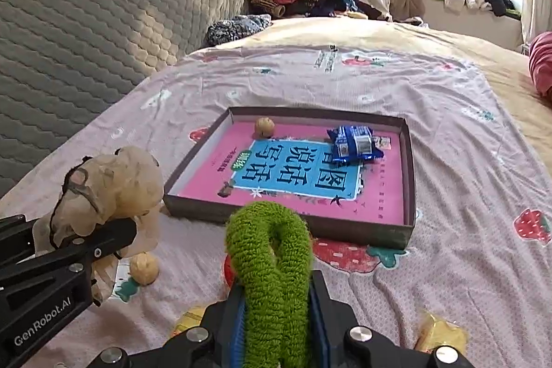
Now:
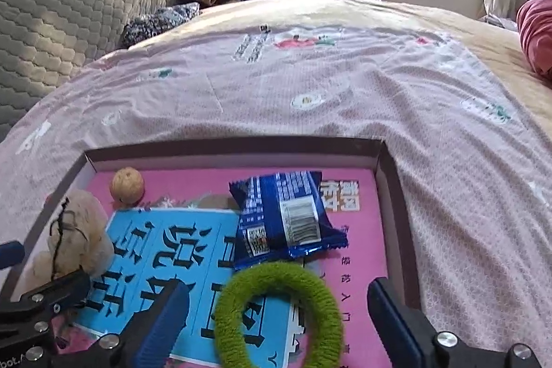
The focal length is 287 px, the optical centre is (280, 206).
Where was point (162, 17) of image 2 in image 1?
[243, 25]
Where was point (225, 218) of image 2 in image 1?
[323, 145]
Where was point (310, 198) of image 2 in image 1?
[367, 136]
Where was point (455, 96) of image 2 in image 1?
[458, 104]
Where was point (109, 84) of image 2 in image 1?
[218, 72]
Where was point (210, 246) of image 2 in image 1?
[317, 155]
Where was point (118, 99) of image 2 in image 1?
[234, 83]
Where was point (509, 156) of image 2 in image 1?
[482, 137]
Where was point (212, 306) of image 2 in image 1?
[320, 176]
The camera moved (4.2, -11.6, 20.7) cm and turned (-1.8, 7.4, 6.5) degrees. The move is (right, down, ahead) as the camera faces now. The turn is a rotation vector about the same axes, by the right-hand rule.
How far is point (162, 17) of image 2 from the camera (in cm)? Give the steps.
In image 1: (243, 25)
Lens distortion: too large to triangulate
Depth ≈ 84.0 cm
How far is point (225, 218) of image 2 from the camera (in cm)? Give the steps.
In image 1: (323, 145)
Lens distortion: small
Corrected for the turn = (323, 145) rotated by (1.8, -7.4, -6.5) degrees = (278, 134)
Disparity in y = 134 - 218 = -84 px
Pixels from centre = 134 - 206 = -72 px
Depth = (focal length * move down - pixels from centre * move ahead) / disparity = (287 * (-11.6) - (-72) * 20.7) / (-84) = (-3329.2 - (-1490.4)) / (-84) = -1838.8 / (-84) = 21.9 cm
